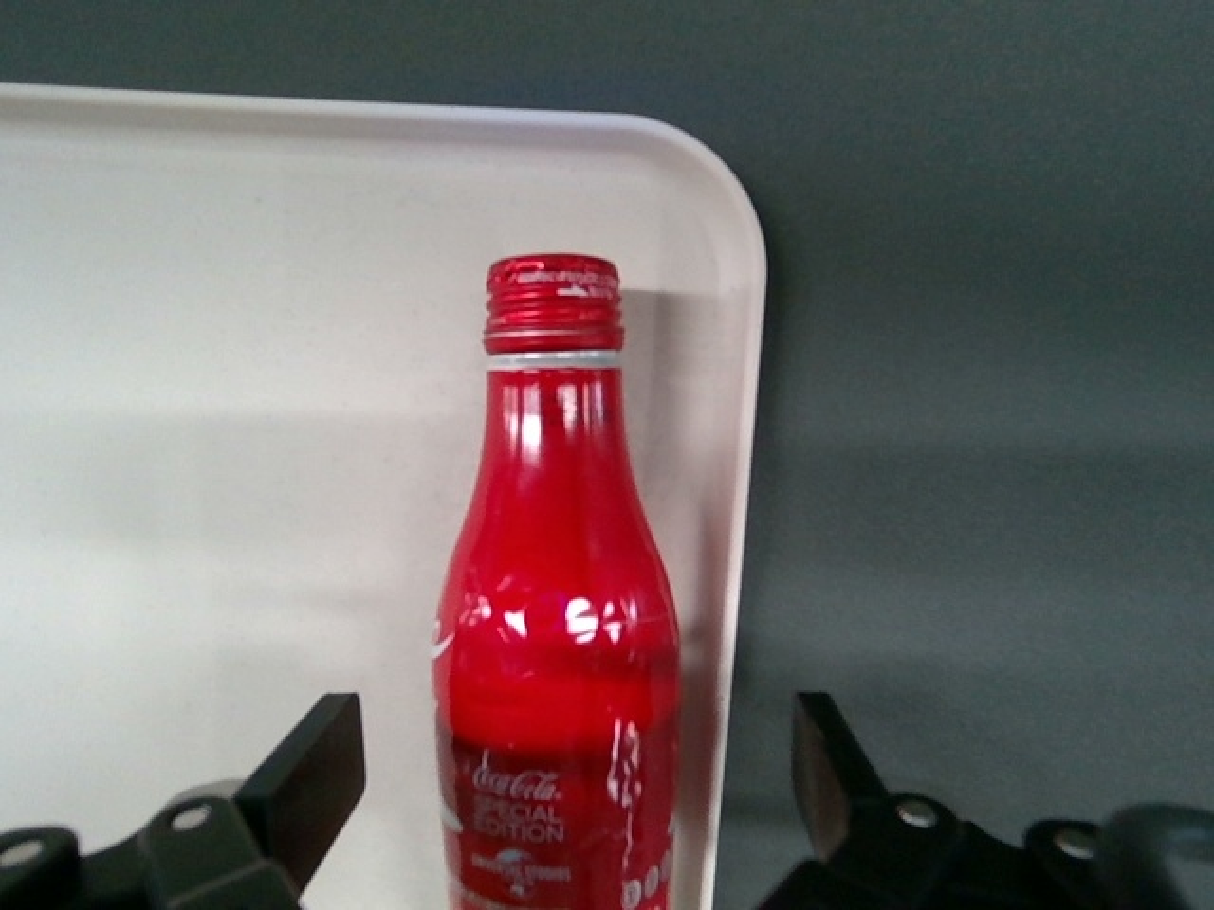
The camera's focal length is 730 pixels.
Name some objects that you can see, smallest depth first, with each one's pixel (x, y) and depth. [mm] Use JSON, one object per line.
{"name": "red Coca-Cola bottle", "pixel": [556, 668], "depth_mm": 136}
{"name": "white plastic tray", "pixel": [241, 364], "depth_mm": 181}

